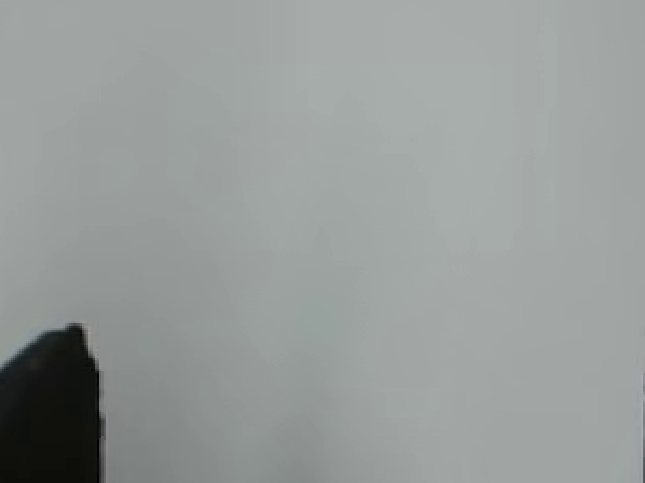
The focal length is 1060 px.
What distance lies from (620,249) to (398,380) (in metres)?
0.10

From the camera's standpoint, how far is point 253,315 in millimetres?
333

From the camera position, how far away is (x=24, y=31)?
1.236 ft

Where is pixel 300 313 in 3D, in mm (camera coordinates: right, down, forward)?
(-7, 23, 335)

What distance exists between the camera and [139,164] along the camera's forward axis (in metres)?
0.35

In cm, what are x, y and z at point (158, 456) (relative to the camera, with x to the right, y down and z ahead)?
(-4.6, 6.1, 30.8)

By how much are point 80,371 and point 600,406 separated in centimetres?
24.8

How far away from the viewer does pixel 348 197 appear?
359 millimetres

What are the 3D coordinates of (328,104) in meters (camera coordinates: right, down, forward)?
(0.002, -0.049, 0.378)

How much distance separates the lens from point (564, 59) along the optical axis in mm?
404

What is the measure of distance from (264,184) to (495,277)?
83mm

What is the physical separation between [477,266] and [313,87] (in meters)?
0.09

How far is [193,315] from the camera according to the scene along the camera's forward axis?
33.0cm

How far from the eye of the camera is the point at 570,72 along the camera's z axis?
0.40 metres

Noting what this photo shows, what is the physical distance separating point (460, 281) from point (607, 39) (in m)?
0.13

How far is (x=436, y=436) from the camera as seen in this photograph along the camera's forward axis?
1.055 ft

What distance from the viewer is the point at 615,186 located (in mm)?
376
